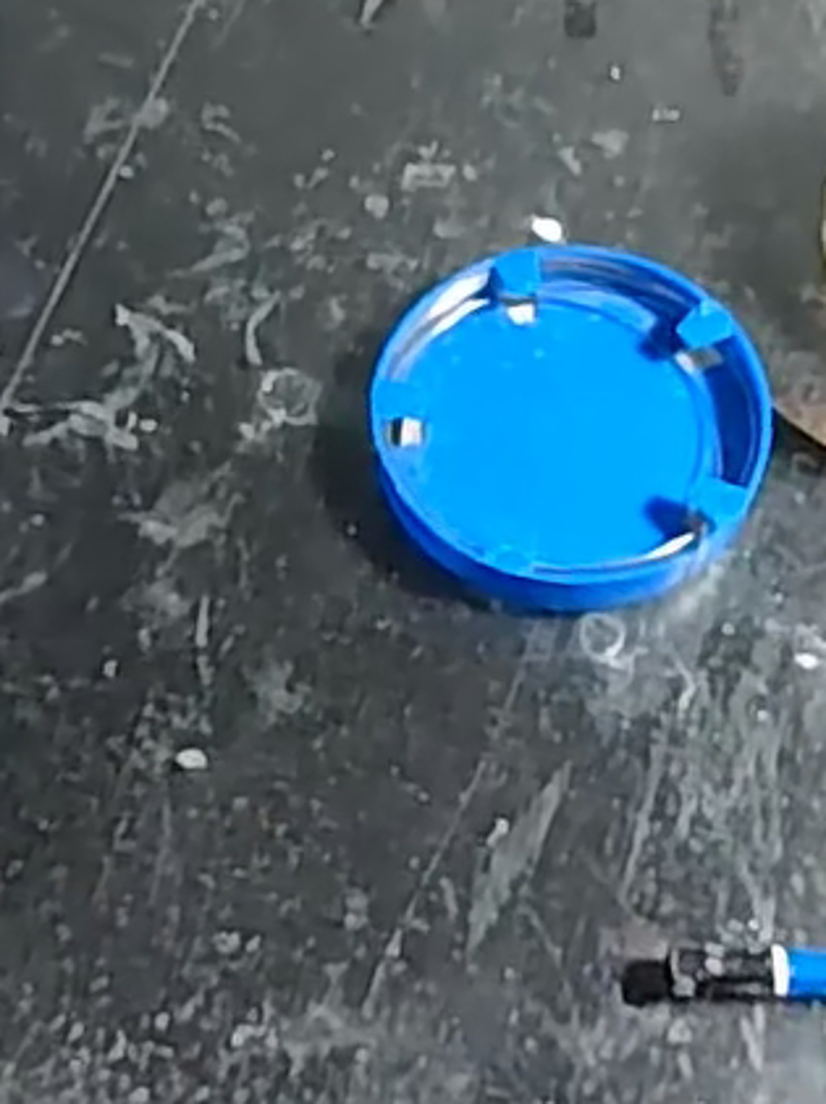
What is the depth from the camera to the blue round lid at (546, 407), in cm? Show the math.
Opposite edges: (367, 430), (773, 430)
Real size across the line of sight ≈ 8.4 cm
Size in pixels = 773 - 367 = 406 px
Focal length ≈ 1550 px
Distance from the camera = focal length * real size / size in pixels = 1550 * 8.4 / 406 = 32.1 cm
